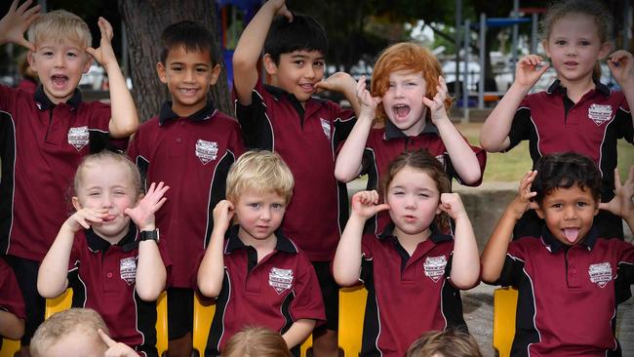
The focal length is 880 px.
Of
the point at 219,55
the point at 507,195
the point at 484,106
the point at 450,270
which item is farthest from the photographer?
the point at 484,106

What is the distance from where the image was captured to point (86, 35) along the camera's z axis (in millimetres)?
4141

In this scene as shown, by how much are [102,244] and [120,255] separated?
9 cm

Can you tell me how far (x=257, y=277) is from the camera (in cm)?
359

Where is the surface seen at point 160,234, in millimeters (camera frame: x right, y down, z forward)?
(-711, 255, 4016)

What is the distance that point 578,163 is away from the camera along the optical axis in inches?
138

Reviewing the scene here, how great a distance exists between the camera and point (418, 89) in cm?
390

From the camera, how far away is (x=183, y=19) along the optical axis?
5738mm

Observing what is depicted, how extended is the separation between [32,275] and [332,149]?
4.87ft

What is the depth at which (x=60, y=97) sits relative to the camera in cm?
405

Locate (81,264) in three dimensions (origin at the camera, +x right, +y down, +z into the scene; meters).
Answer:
(-0.96, 0.35, 3.62)

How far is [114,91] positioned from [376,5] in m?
29.7

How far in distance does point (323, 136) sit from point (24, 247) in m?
1.45

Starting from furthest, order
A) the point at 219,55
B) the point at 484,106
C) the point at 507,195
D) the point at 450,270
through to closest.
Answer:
1. the point at 484,106
2. the point at 507,195
3. the point at 219,55
4. the point at 450,270

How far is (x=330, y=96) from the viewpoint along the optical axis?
2248cm

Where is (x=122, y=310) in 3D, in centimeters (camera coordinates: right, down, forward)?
(-79, 54, 359)

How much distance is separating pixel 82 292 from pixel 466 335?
158cm

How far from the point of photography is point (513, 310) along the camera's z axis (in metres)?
3.61

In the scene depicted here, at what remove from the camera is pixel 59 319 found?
3178 mm

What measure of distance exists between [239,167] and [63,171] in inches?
34.9

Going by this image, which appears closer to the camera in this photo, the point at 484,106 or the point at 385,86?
the point at 385,86

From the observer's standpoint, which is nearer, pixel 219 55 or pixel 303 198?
pixel 303 198

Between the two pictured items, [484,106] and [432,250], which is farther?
[484,106]
